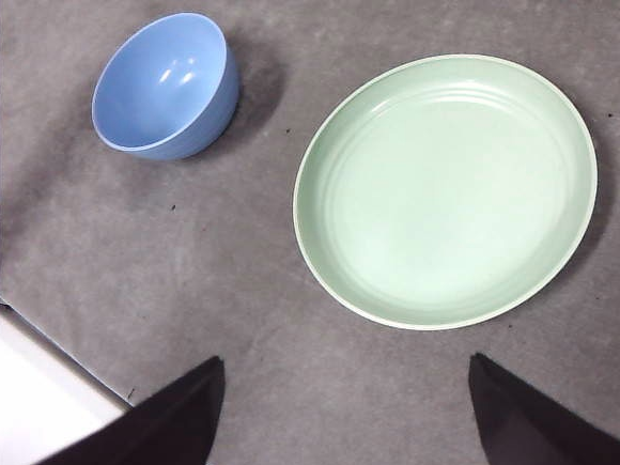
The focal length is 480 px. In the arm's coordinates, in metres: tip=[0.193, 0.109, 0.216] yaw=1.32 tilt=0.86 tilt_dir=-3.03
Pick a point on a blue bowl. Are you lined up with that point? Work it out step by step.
Blue bowl: pixel (165, 87)
Going straight down, the gripper lands at: (470, 429)
Error right in the image ≈ -0.248 m
Error up in the image ≈ 0.309 m
Image right, in the arm's axes = (cos(yaw), sin(yaw)) = (cos(1.32), sin(1.32)) = (0.248, 0.969)
Image up, in the arm's axes = (-sin(yaw), cos(yaw)) = (-0.969, 0.248)
Move = error right * image right + error up * image up = -0.248 * (0.248, 0.969) + 0.309 * (-0.969, 0.248) = (-0.361, -0.164) m
Goal = tip + move = (0.193, 0.109) + (-0.361, -0.164) = (-0.168, -0.055) m
Length of the move = sqrt((-0.361)^2 + (-0.164)^2) = 0.397 m
Lined up (within 0.02 m)? 0.397 >= 0.02, so no
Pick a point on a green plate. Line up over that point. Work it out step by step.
Green plate: pixel (445, 191)
Going straight down, the gripper lands at: (470, 429)
Error right in the image ≈ 0.001 m
Error up in the image ≈ 0.158 m
Image right, in the arm's axes = (cos(yaw), sin(yaw)) = (cos(1.32), sin(1.32)) = (0.248, 0.969)
Image up, in the arm's axes = (-sin(yaw), cos(yaw)) = (-0.969, 0.248)
Move = error right * image right + error up * image up = 0.001 * (0.248, 0.969) + 0.158 * (-0.969, 0.248) = (-0.153, 0.040) m
Goal = tip + move = (0.193, 0.109) + (-0.153, 0.040) = (0.040, 0.149) m
Length of the move = sqrt((-0.153)^2 + 0.040^2) = 0.158 m
Lined up to begin with (within 0.02 m)? 0.158 >= 0.02, so no
